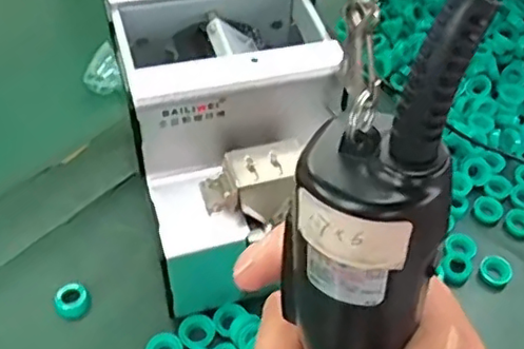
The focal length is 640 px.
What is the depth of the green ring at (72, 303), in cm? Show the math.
Edges: (72, 282), (72, 320)
Physical span ≈ 2.4 cm
Span in pixels = 320 - 282 = 38 px
Depth = focal length · physical span / span in pixels = 640 · 2.4 / 38 = 40.4 cm
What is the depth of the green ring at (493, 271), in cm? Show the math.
Edges: (478, 271), (512, 271)
Physical span ≈ 2.4 cm
Span in pixels = 512 - 478 = 34 px
Depth = focal length · physical span / span in pixels = 640 · 2.4 / 34 = 45.2 cm
